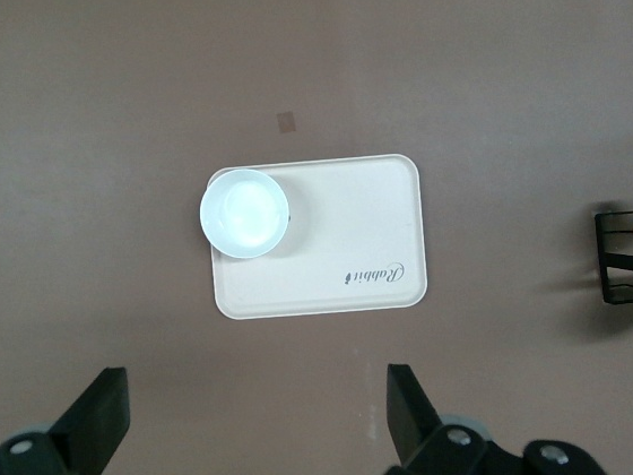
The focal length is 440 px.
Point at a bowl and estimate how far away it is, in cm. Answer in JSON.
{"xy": [244, 204], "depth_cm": 62.2}
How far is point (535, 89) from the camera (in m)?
0.631
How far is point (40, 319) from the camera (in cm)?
64.7
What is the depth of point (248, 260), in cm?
63.9
